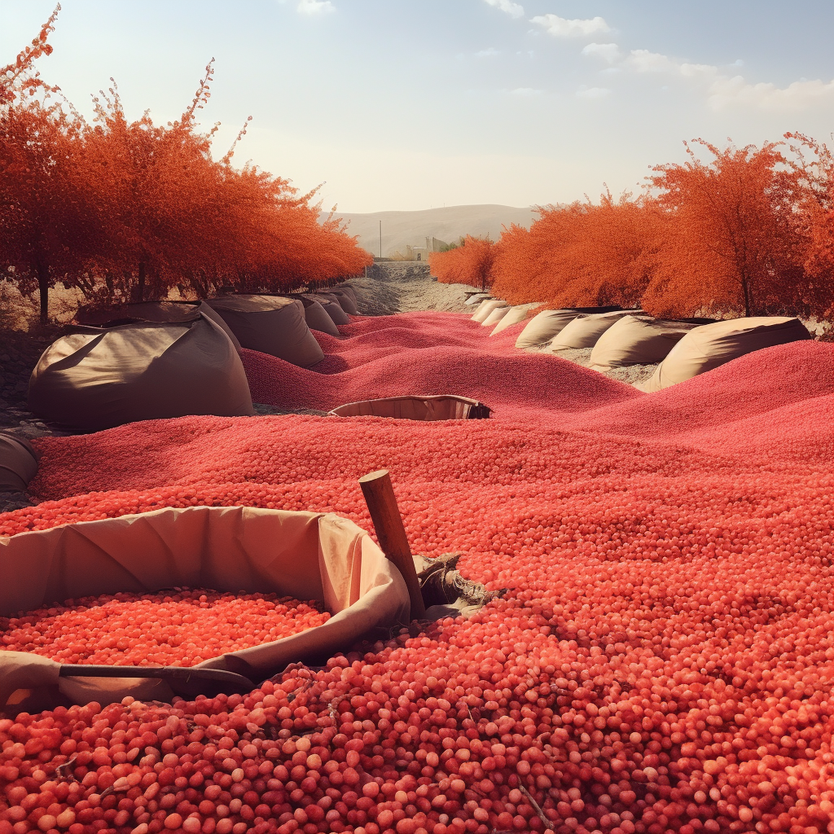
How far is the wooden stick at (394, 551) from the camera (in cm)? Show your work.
Edges: (372, 472), (420, 618)
True size ≈ 28.4 cm
Size in pixels = sqrt((420 - 372)^2 + (618 - 472)^2) = 154 px
Focal length ≈ 620 px
Distance from the camera = focal length * true size / size in pixels = 620 * 28.4 / 154 = 114.3 cm
